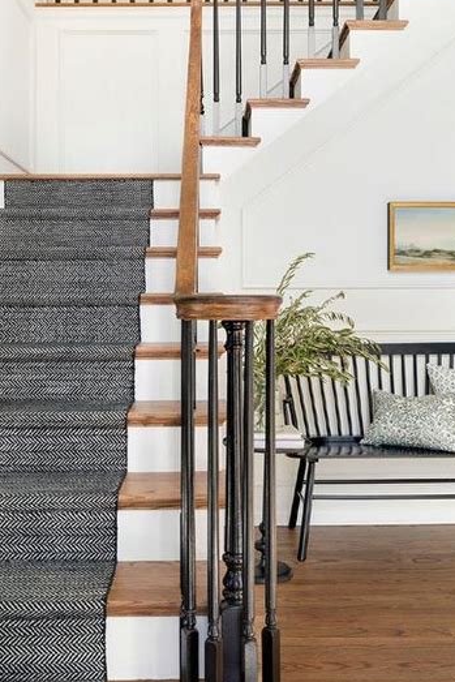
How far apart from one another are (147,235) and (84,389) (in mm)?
1106

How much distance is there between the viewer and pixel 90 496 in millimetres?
2564

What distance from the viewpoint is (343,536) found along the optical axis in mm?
4480

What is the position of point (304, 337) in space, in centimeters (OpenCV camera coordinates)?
(33, -2, 403)

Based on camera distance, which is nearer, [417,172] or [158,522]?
[158,522]

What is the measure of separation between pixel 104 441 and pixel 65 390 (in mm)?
414

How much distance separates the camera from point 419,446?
14.0ft

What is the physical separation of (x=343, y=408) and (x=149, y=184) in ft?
4.75

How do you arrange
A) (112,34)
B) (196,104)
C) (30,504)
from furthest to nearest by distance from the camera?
(112,34) → (196,104) → (30,504)

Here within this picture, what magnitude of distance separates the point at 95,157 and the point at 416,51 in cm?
207

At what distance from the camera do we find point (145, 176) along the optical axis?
452 cm

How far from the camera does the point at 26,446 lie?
9.26 ft

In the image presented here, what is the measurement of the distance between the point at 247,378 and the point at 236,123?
3181 millimetres

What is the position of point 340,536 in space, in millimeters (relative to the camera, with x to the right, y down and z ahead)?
(534, 920, 4480)

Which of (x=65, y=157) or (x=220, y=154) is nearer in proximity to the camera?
(x=220, y=154)

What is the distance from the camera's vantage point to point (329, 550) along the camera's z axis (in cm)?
422

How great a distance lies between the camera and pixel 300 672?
2827 millimetres

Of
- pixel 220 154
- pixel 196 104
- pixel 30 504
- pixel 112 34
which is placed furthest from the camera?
pixel 112 34

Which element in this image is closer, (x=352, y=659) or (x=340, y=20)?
(x=352, y=659)

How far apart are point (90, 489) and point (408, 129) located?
296 centimetres

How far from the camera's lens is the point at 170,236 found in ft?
13.8

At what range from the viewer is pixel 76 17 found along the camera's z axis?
5.60 meters

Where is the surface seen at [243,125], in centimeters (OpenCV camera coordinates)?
(8, -113, 490)
